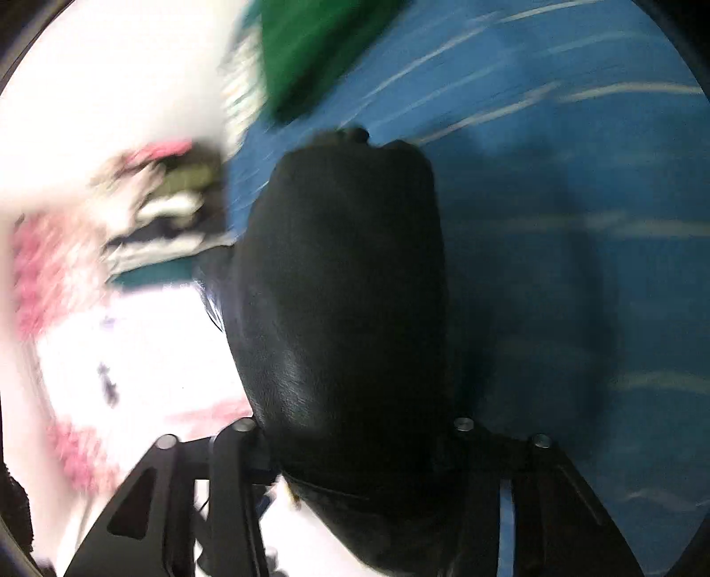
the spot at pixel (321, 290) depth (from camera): 72 mm.
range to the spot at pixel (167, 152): 1100 mm.
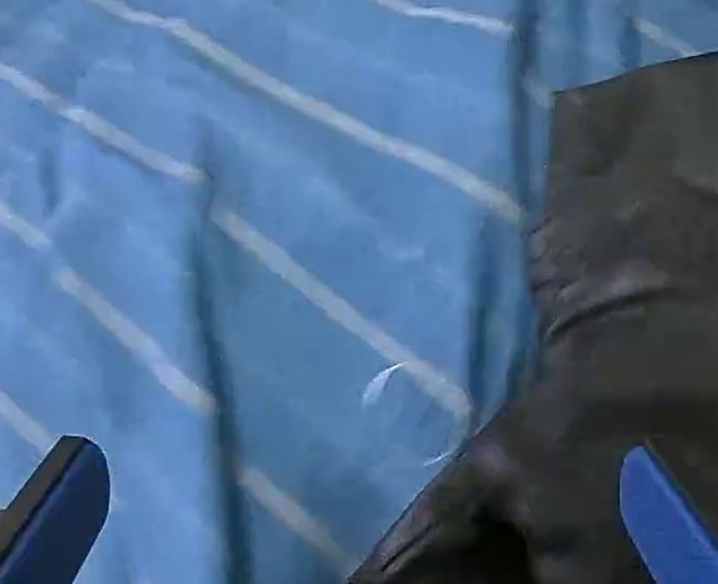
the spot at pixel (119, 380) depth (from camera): 251 mm.
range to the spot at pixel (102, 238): 277 mm.
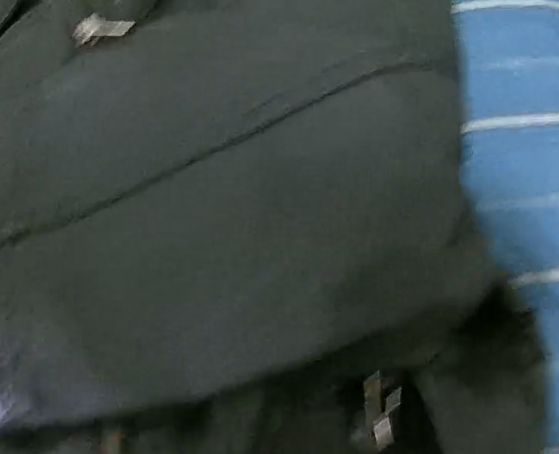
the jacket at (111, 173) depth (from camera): 154 mm.
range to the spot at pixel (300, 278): 139 mm.
